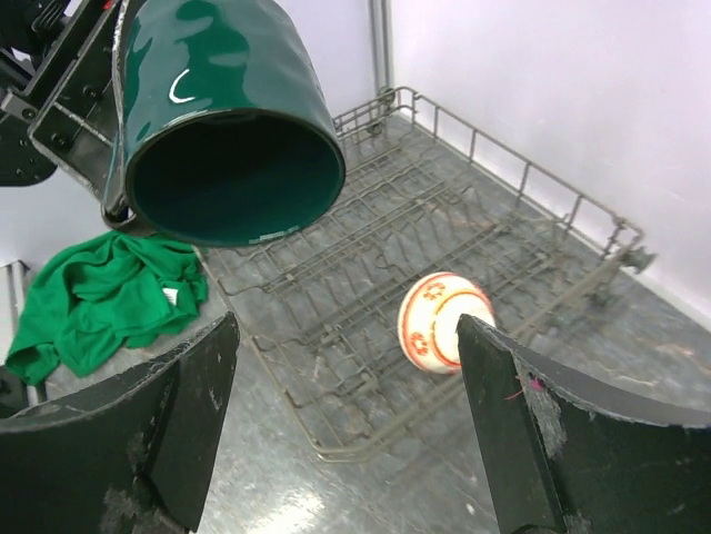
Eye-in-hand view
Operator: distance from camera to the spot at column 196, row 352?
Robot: 4.4 inches
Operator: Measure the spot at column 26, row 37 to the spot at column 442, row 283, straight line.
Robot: 15.1 inches
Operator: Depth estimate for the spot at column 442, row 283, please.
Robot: 18.0 inches
